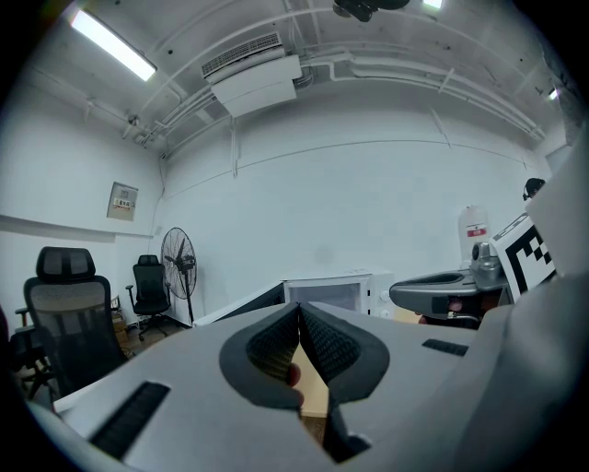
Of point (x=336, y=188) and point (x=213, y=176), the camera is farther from point (x=213, y=176).
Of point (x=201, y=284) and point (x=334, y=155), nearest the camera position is point (x=334, y=155).
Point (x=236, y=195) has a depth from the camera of 1.4 m.
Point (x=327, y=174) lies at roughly 1.2 m from the camera.
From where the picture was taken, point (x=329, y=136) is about 1.3 m away.
